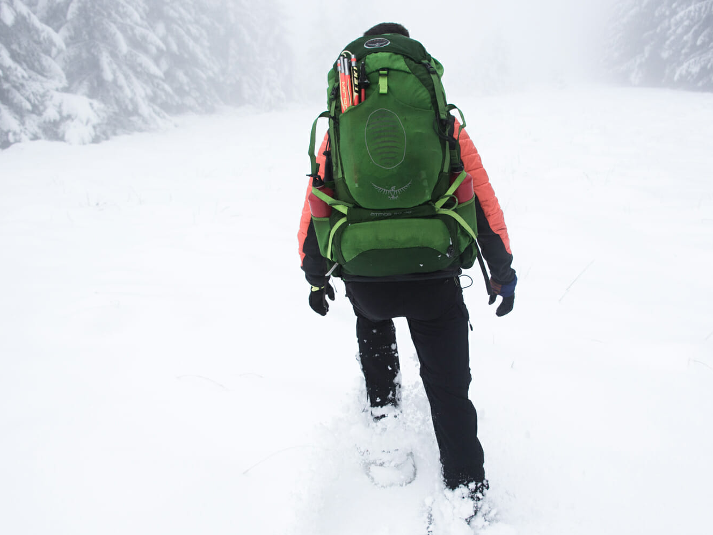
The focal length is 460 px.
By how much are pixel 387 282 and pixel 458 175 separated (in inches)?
20.1

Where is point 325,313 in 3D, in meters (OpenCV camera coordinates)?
(-0.14, 0.24, 2.31)

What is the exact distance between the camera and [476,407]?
285 centimetres

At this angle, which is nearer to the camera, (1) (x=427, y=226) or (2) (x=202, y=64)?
(1) (x=427, y=226)

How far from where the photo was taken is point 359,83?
1.81 m

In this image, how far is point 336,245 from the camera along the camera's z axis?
6.21 feet

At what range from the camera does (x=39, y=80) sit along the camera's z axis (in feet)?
50.0

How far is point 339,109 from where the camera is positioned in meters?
1.89

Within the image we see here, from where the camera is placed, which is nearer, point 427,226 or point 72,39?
point 427,226

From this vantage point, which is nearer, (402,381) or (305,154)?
(402,381)

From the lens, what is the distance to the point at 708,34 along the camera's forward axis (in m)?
23.5

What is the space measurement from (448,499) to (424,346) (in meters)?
0.81

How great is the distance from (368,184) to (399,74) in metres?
0.46

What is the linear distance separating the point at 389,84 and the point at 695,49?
32712 mm

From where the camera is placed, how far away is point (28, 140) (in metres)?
14.6

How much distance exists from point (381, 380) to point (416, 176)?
1298mm

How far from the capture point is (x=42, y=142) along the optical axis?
14.8 m

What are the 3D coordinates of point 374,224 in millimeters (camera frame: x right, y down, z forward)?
(82, -160, 1773)

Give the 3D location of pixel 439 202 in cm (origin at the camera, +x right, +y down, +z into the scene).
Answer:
(34, -25, 179)

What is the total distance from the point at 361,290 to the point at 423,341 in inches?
13.9

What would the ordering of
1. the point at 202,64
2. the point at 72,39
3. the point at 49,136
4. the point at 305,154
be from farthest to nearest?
the point at 202,64 > the point at 72,39 > the point at 49,136 > the point at 305,154

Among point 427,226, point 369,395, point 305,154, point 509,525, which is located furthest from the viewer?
point 305,154

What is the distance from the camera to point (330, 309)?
4362mm
